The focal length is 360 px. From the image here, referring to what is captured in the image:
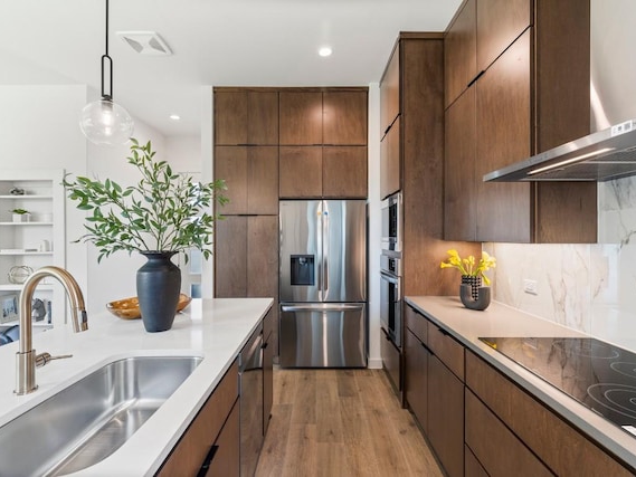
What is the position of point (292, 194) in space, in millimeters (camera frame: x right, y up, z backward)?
(-273, 463, -3808)

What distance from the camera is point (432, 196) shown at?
2.79 m

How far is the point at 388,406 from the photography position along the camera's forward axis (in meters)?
2.92

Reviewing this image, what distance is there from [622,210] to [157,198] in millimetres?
1999

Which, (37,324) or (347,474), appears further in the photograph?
(37,324)

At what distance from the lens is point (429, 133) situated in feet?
9.13

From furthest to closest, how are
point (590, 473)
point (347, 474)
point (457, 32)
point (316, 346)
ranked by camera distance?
point (316, 346) → point (457, 32) → point (347, 474) → point (590, 473)

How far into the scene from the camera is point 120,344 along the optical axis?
56.3 inches

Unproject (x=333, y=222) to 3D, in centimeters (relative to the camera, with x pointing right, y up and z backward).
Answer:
(16, 16, -374)

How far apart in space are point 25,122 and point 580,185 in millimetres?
4936

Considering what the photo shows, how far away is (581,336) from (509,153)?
93 centimetres

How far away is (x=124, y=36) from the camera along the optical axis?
2865 millimetres

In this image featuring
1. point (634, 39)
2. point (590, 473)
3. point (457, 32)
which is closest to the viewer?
point (590, 473)

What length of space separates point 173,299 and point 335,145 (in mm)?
2685

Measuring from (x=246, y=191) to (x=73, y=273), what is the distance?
2.06 meters

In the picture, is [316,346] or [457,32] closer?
[457,32]

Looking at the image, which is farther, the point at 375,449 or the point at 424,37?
the point at 424,37

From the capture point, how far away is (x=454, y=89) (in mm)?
2531

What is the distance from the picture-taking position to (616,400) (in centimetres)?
102

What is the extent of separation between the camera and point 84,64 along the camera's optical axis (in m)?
3.37

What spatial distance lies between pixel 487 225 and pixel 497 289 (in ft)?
2.48

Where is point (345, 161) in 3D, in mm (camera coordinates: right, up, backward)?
(297, 820, -3817)

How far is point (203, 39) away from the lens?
9.64ft
